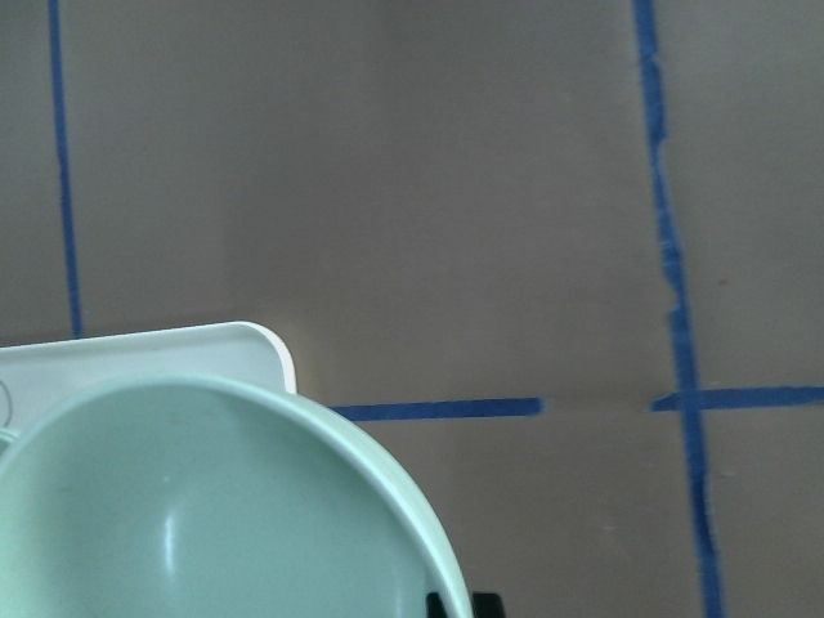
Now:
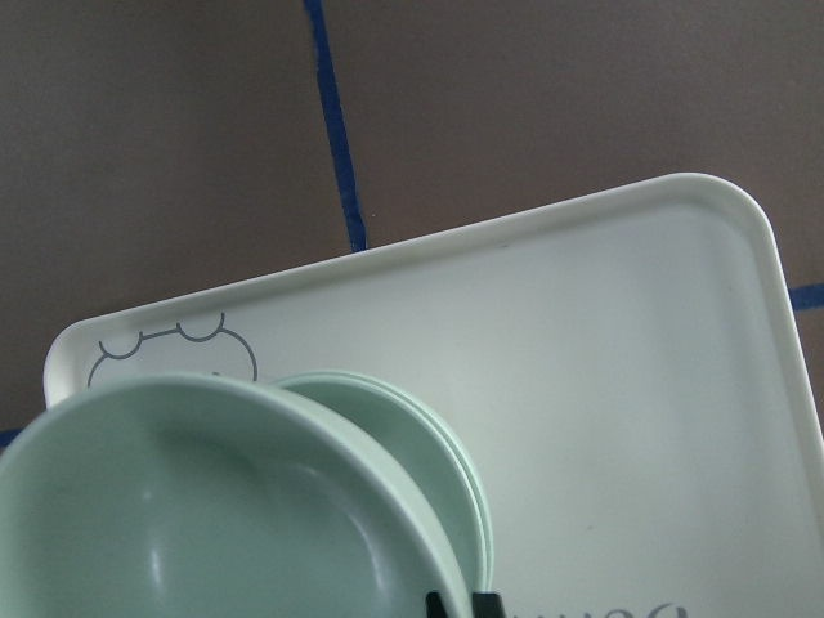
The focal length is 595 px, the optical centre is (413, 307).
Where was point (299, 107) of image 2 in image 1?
[50, 226]
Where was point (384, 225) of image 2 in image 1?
[91, 321]
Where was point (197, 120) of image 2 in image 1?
out of view
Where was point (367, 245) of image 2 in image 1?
[80, 332]
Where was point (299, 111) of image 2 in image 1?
[50, 229]
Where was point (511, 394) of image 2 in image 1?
hidden
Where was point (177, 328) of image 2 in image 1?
out of view
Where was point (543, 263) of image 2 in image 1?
[175, 365]
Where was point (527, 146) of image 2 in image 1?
[175, 281]
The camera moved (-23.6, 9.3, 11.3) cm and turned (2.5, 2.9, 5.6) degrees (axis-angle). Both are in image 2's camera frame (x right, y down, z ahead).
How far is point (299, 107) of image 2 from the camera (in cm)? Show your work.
Match in image 1: (50, 226)
Lens distortion: small
With the camera's turn undone = (50, 226) rotated by (-2.5, -2.9, -5.6) degrees = (4, 288)
Parallax in x = 4 - 299 = -295 px
Pixels from centre = 4 - 413 = -409 px
Depth = (focal length × move right - pixels from centre × move ahead) / parallax = (595 × (-23.6) - (-409) × 11.3) / (-295) = (-14042 - (-4621.7)) / (-295) = -9420.3 / (-295) = 31.9 cm
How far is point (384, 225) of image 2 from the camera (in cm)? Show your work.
Match in image 1: (91, 321)
Lens distortion: small
With the camera's turn undone = (91, 321) rotated by (-2.5, -2.9, -5.6) degrees = (54, 382)
Parallax in x = 54 - 384 = -330 px
Pixels from centre = 54 - 413 = -359 px
Depth = (focal length × move right - pixels from centre × move ahead) / parallax = (595 × (-23.6) - (-359) × 11.3) / (-330) = (-14042 - (-4056.7)) / (-330) = -9985.3 / (-330) = 30.3 cm
